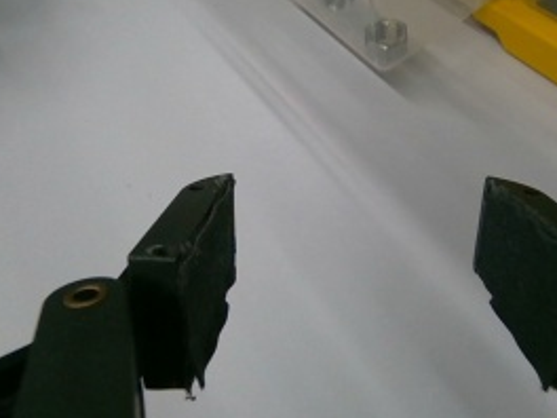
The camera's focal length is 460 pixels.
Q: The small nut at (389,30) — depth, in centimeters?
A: 23.3 centimeters
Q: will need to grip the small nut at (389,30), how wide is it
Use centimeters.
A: 2.1 centimeters
